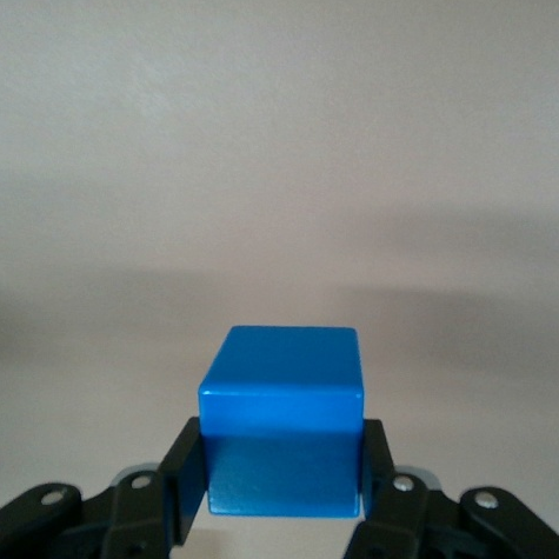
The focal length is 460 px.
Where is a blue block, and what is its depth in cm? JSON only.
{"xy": [280, 424], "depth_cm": 13.4}
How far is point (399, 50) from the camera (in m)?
0.304
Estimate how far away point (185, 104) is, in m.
0.321
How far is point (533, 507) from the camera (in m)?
0.394
